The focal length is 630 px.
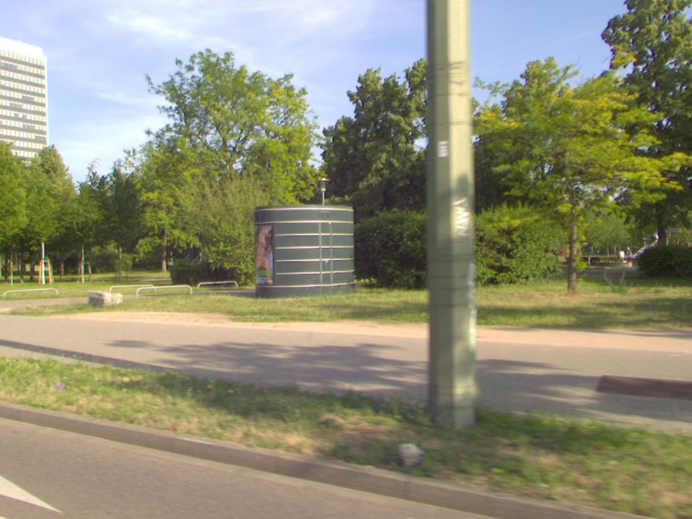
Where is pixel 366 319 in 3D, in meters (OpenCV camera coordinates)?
(0.39, 1.20, 13.34)

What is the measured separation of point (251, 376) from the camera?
7.66 m

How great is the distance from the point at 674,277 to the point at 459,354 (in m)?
25.0

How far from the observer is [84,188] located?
36564 millimetres

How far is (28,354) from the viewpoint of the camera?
919 centimetres

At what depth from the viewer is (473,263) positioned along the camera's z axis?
5.56 metres

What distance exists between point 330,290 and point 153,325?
754cm

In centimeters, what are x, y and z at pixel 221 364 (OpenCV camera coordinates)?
(-168, 136, 839)

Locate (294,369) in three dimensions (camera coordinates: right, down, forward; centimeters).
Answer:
(-66, 134, 798)

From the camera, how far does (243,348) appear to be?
9.56 metres

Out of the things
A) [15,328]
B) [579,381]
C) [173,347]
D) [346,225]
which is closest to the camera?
[579,381]

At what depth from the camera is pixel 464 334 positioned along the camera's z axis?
5510mm

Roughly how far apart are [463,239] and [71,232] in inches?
1390

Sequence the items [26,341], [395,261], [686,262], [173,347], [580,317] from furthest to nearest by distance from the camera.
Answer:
[686,262] → [395,261] → [580,317] → [26,341] → [173,347]

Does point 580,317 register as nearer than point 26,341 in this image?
No

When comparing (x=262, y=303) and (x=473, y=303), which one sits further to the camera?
(x=262, y=303)

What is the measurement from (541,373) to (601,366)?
953 millimetres

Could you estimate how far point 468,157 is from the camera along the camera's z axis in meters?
5.51

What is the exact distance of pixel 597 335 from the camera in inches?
432

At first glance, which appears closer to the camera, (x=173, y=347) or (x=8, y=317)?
(x=173, y=347)

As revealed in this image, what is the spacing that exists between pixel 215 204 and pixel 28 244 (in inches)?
688

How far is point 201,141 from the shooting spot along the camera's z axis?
31738mm

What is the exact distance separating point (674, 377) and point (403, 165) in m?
34.9
